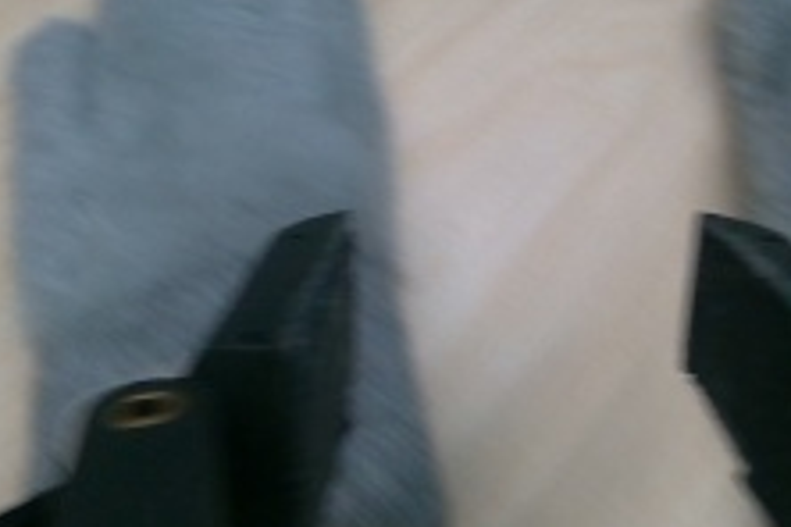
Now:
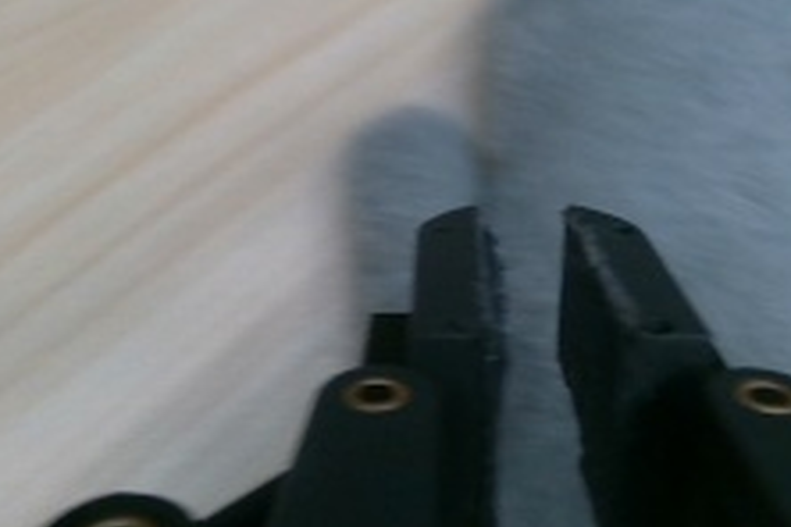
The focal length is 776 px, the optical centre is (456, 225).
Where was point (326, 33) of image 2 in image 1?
out of view
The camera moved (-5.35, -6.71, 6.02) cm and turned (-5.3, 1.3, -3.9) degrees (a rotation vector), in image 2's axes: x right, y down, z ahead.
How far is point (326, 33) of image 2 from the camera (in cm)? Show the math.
In image 1: out of view, so can't triangulate
Depth by eye ≈ 19.0 cm
